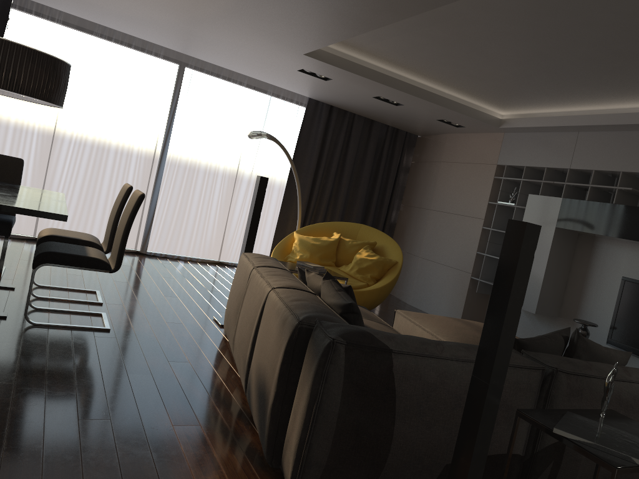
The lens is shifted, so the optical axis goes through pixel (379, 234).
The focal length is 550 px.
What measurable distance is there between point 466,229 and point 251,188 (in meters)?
3.02

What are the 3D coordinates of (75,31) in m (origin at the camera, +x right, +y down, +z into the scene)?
(-3.41, -2.28, 6.17)

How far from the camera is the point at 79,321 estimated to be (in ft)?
12.4

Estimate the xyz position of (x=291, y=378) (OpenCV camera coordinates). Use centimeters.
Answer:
(-38, 62, 236)

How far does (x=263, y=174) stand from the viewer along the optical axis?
25.4 ft

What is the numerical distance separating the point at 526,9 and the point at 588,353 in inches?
86.7

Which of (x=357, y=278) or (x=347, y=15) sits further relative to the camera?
(x=357, y=278)

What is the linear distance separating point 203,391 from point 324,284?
35.9 inches

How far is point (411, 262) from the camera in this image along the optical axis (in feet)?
26.4

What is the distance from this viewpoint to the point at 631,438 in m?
2.03

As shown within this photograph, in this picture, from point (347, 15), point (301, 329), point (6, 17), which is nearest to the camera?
point (301, 329)

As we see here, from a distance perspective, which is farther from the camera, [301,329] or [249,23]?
[249,23]

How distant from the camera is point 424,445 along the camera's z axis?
2219 millimetres

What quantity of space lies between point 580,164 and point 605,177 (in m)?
0.29

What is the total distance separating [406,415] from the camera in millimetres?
2186

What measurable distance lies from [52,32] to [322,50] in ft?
10.3

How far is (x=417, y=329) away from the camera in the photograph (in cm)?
443

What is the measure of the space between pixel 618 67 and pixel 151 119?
17.3 feet

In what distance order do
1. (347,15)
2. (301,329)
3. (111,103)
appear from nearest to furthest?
(301,329), (347,15), (111,103)

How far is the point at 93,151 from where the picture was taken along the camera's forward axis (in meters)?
6.45

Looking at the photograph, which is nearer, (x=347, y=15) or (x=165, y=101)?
(x=347, y=15)

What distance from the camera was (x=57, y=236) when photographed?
4107 mm

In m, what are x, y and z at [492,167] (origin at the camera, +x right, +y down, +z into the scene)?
(1.41, -0.84, 6.88)
